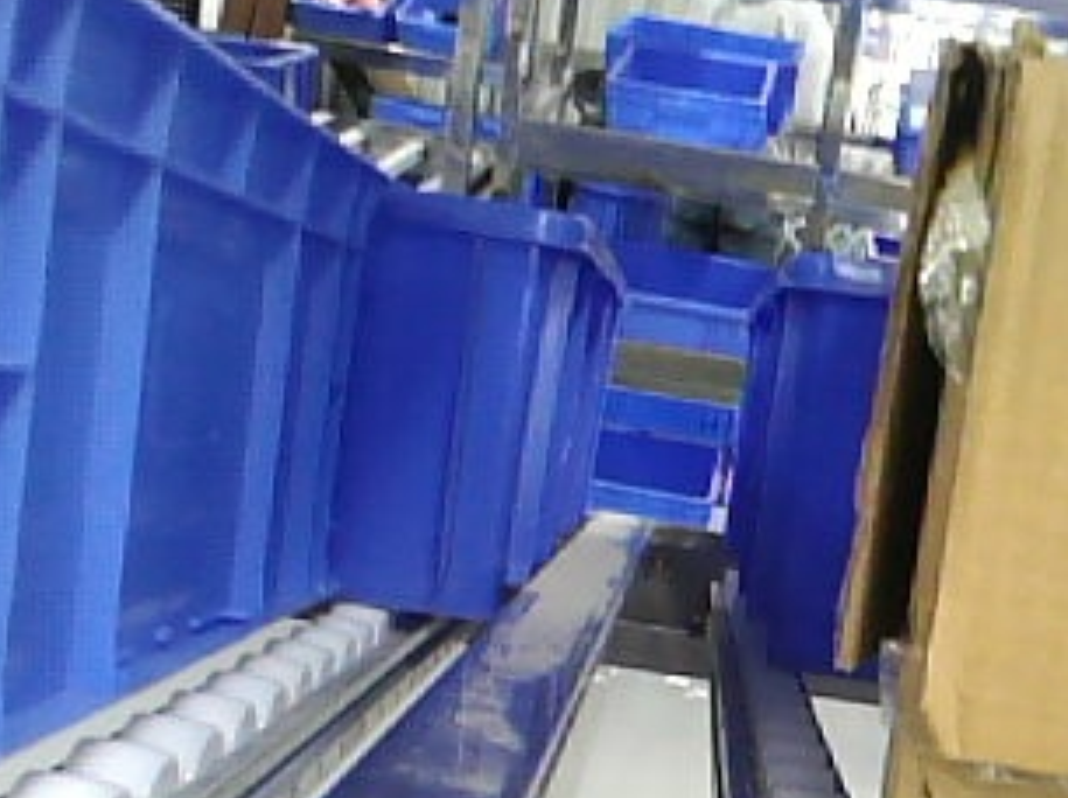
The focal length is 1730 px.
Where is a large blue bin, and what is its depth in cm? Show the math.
Location: (467, 369)
Edges: (442, 615), (500, 206)
Span in pixels = √((500 − 442)² + (615 − 206)²) = 413 px
Real span ≈ 17.4 cm
Depth = focal length × real span / span in pixels = 1730 × 17.4 / 413 = 72.9 cm
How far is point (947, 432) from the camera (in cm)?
39.0
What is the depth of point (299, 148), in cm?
54.4
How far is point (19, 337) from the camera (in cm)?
32.6
